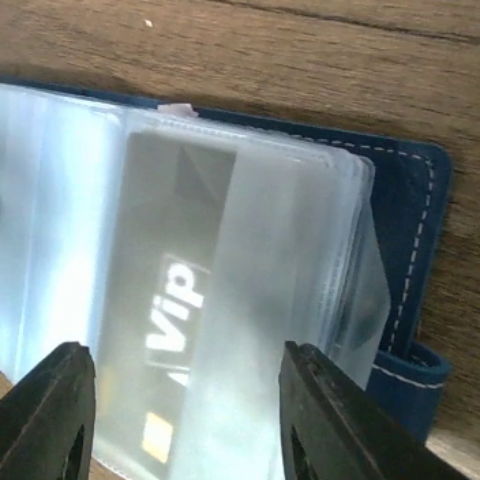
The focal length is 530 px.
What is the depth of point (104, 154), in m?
0.15
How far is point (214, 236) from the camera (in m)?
0.12
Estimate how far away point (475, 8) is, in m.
0.10
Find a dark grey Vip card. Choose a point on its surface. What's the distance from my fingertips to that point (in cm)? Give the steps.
Where the fingertips would meet: pixel (187, 376), depth ≈ 9.5 cm
Dark grey Vip card: pixel (176, 180), depth ≈ 13.2 cm
Ahead = object depth - fingertip depth = 13.2 - 9.5 = 3.7 cm
Right of the fingertips ≈ -0.2 cm
Down from the fingertips ≈ -3.5 cm
Straight-line distance = √(ahead² + right² + down²) = √(3.7² + (-0.2)² + (-3.5)²) = 5.1 cm
